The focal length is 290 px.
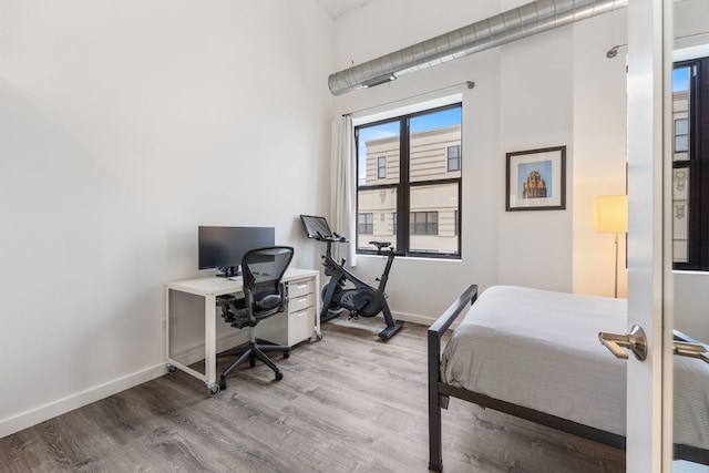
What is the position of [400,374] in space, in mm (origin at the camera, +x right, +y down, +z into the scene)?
(378, 1140, 2420)

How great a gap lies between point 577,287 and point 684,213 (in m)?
2.59

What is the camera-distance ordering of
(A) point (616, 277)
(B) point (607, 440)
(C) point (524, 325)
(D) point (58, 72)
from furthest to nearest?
1. (A) point (616, 277)
2. (D) point (58, 72)
3. (C) point (524, 325)
4. (B) point (607, 440)

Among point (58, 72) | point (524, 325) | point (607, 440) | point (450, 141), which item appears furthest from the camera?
point (450, 141)

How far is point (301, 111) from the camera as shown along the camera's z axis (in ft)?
12.5

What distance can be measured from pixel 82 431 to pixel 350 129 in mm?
3909

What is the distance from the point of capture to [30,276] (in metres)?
1.82

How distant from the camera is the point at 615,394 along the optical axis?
116 cm

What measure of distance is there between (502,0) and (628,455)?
151 inches

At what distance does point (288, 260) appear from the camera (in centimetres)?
256

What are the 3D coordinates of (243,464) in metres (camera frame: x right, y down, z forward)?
(-0.57, 1.17, 1.51)

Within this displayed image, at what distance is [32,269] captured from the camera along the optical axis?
183cm

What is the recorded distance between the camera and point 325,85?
13.8ft

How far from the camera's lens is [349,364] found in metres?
2.60

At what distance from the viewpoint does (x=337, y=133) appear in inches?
164

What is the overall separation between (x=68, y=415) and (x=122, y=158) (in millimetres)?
1777

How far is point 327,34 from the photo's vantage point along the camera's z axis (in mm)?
4242

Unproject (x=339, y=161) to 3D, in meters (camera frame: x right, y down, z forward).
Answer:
(-0.21, -1.06, 4.14)

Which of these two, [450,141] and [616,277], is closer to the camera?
[616,277]

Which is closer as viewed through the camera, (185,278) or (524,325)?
(524,325)

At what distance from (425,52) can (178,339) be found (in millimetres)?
3707

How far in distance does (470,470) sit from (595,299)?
1.49 m

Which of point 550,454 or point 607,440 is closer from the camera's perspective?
point 607,440
